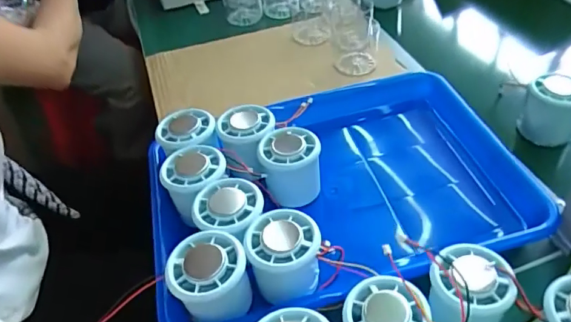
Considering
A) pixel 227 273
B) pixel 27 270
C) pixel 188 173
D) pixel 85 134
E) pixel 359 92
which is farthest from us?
pixel 85 134

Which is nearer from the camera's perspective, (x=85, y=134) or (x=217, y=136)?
(x=217, y=136)

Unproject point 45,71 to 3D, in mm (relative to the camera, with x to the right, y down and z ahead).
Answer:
(-272, -102, 563)

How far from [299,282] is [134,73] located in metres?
0.92

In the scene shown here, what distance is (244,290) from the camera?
1.183 ft

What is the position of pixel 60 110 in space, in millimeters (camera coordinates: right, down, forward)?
(-522, -119, 1151)

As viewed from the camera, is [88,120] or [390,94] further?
[88,120]

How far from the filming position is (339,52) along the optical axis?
65.0 cm

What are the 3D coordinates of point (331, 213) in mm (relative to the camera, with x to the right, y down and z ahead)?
(44, 49, 447)

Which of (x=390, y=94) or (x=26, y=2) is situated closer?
(x=390, y=94)

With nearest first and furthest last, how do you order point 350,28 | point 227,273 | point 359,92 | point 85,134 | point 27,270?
point 227,273 → point 359,92 → point 27,270 → point 350,28 → point 85,134

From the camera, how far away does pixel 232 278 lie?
13.39 inches

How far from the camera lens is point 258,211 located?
384 millimetres

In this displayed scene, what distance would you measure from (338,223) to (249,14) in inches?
17.67

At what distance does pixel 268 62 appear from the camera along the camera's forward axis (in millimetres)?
698

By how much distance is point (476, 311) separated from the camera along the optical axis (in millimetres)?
303

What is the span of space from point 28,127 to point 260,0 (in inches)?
27.13

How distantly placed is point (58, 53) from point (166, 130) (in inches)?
7.87

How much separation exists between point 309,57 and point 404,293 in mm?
417

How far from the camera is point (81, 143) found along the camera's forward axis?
1.16 meters

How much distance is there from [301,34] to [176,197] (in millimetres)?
367

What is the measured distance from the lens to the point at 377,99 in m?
0.53

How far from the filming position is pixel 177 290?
13.33 inches
